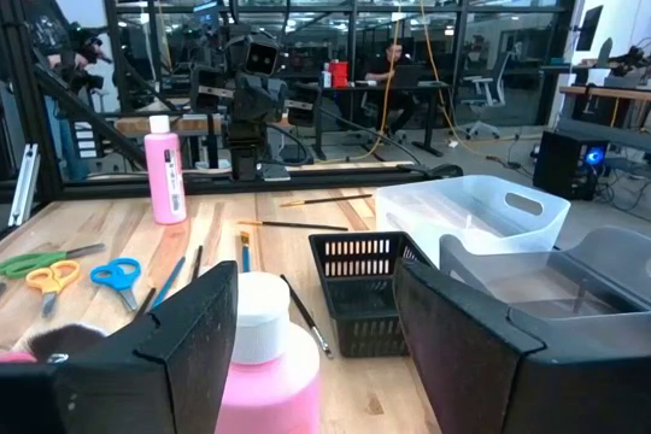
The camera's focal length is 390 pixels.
<question>Which lateral direction in the image, right or left, should the black basket seen at (355,257) be shifted to align with the gripper?</question>
<answer>Left</answer>
<question>To move toward the thin black paintbrush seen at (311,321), should the gripper go up or down in the image?</question>
<answer>Down</answer>
